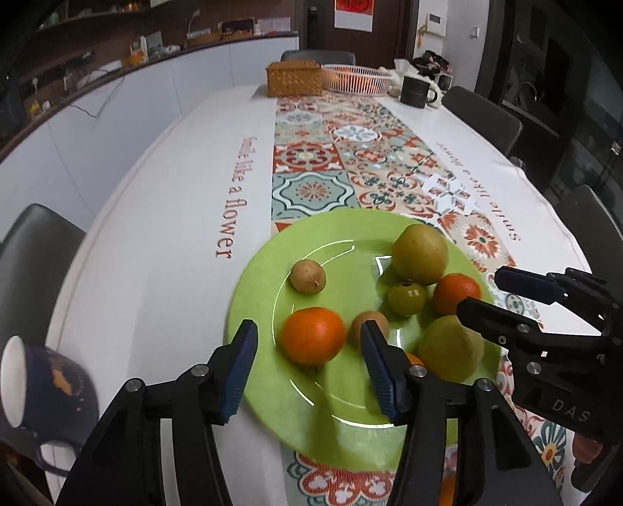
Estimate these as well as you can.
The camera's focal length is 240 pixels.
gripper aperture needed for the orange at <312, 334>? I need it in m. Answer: around 0.041 meters
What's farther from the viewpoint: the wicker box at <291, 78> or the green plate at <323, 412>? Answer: the wicker box
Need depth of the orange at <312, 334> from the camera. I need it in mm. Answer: around 136 millimeters
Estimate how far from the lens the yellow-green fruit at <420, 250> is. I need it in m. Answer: around 0.163 meters
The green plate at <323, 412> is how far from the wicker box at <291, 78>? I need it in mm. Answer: around 716 millimeters
